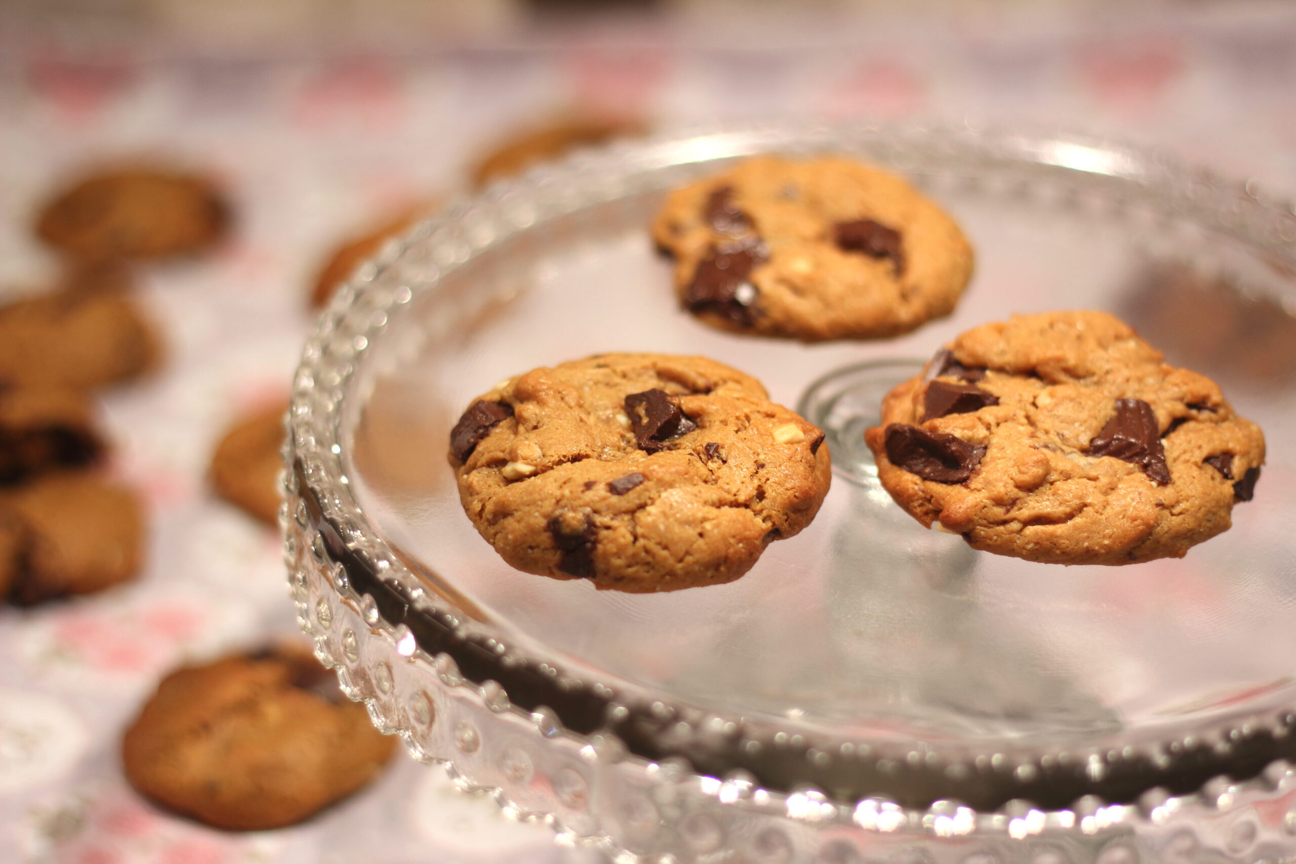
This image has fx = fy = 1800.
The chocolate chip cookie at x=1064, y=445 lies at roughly 0.353 m from the camera.
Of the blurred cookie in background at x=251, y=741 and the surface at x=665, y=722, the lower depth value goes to the surface at x=665, y=722.
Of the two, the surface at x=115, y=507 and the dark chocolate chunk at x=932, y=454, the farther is the surface at x=115, y=507.
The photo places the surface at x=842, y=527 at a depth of 0.350 m.
